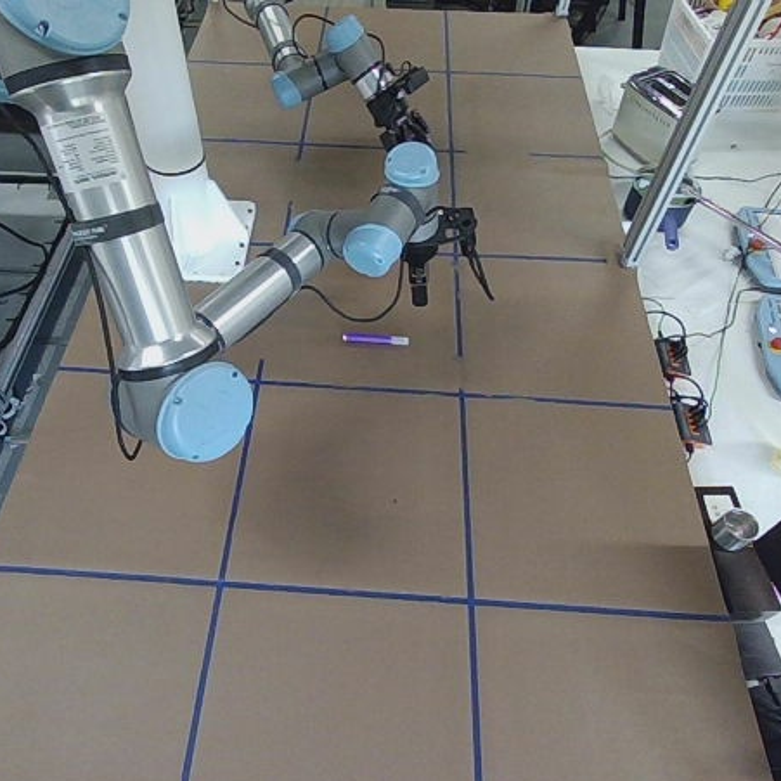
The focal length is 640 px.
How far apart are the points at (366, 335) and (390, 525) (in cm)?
42.4
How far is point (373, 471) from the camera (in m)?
1.141
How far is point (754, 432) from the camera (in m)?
1.313
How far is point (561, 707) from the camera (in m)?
0.920
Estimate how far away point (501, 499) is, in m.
1.111
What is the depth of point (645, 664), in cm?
95.4
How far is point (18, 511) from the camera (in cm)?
109.3
